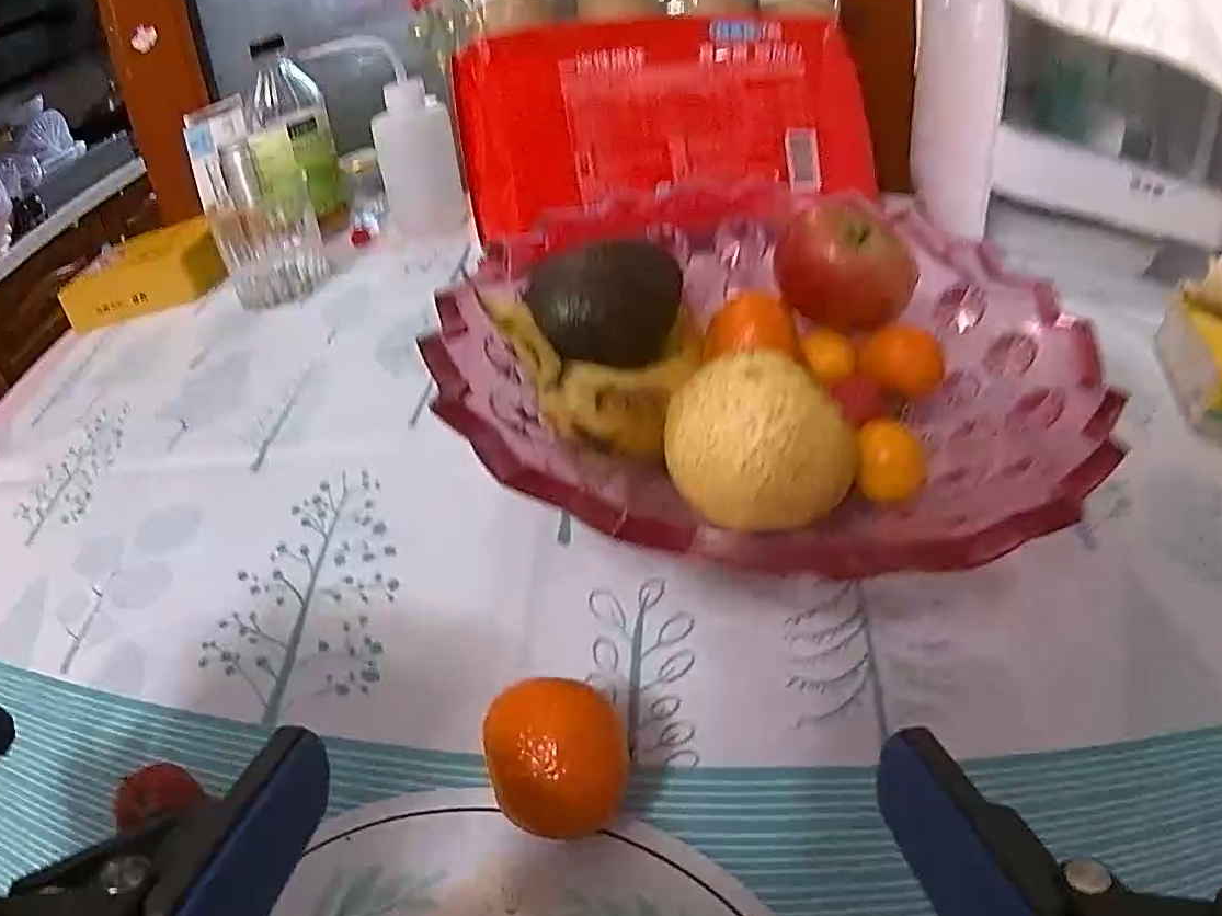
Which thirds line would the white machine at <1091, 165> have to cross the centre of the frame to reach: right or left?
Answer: Left
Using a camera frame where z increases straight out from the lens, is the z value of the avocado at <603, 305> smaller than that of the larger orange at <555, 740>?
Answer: No
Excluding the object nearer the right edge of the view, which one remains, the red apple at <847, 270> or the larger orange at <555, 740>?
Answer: The larger orange
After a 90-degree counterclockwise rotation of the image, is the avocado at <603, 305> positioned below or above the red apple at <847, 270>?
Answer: Below
